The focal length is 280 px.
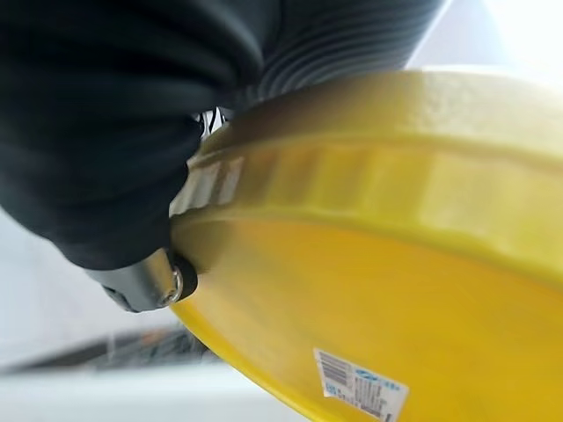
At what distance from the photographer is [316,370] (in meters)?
0.163

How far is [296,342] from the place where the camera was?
0.155m

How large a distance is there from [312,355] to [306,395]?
44 millimetres

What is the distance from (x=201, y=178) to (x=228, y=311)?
3.85 inches

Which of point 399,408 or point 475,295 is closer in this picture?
point 475,295

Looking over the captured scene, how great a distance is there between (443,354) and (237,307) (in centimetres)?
10.0

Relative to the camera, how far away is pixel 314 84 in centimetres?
7.3

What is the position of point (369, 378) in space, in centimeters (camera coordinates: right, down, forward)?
(5.5, 8.5, 15.2)

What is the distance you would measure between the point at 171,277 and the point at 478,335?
0.119m

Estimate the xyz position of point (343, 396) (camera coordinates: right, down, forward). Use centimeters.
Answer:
(4.5, 10.4, 16.8)

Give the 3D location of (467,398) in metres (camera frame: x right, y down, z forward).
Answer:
(0.101, 0.088, 0.139)

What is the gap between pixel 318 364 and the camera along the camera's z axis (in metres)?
0.159

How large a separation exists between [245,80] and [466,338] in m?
0.125

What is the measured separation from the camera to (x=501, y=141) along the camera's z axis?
4.7cm

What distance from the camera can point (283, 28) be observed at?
5.9cm

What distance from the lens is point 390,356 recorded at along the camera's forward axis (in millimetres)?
136

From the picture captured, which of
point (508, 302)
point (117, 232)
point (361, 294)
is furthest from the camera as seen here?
point (361, 294)

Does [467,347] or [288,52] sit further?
[467,347]

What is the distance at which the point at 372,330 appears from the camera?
5.01 inches

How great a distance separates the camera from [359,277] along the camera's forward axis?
108 mm

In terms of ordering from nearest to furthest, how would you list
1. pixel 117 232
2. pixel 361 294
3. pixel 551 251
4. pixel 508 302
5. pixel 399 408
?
1. pixel 551 251
2. pixel 117 232
3. pixel 508 302
4. pixel 361 294
5. pixel 399 408

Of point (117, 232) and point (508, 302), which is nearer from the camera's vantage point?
point (117, 232)

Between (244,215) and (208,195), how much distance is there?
0.051 ft
